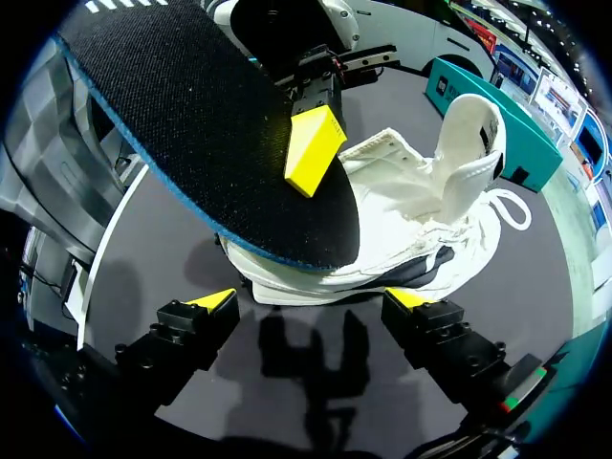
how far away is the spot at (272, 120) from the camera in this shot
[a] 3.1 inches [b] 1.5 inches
[a]
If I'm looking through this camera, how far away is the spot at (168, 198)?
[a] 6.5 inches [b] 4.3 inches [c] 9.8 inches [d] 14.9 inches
[c]
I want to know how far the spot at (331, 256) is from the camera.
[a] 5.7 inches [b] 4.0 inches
[b]
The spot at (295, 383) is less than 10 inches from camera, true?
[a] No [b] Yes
[b]
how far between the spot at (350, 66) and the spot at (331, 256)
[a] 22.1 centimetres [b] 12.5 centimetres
[b]
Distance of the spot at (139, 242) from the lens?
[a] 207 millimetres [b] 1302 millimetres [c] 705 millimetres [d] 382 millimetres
[a]
